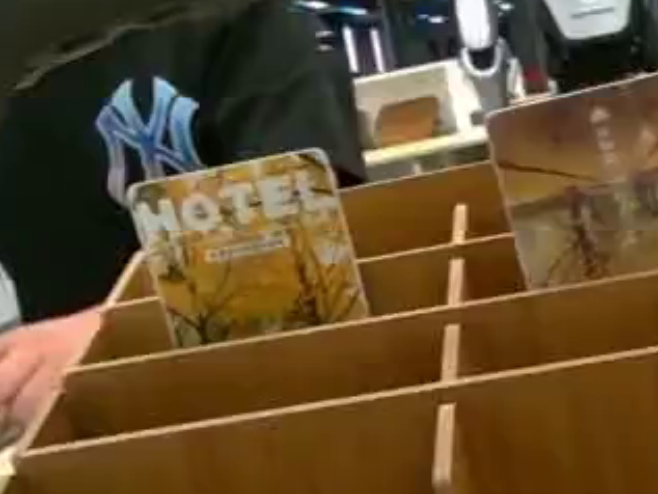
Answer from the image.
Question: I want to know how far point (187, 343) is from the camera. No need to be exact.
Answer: 8 in

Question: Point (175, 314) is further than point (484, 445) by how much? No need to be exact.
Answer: 2 in

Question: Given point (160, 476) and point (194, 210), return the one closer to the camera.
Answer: point (160, 476)

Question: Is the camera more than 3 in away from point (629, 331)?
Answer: yep

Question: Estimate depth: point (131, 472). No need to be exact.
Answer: 7 in

